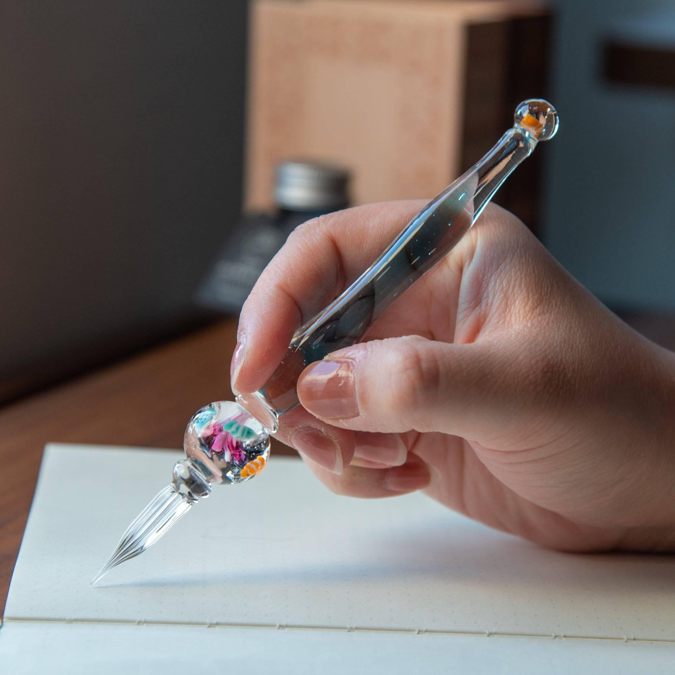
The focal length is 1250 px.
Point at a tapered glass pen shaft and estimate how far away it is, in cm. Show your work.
Pixel: (401, 261)
Edges: (253, 415), (552, 110)
Span in pixels = √((552 - 253)² + (415 - 110)²) = 427 px
Physical span ≈ 9.6 cm
Depth = focal length · physical span / span in pixels = 1250 · 9.6 / 427 = 28.1 cm
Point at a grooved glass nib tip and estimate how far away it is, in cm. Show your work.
Pixel: (147, 527)
Edges: (91, 584), (180, 494)
Span in pixels = √((180 - 91)² + (584 - 494)²) = 127 px
Physical span ≈ 2.8 cm
Depth = focal length · physical span / span in pixels = 1250 · 2.8 / 127 = 27.6 cm
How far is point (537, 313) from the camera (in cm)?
27.5
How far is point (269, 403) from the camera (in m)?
0.283
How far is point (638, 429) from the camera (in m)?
0.277
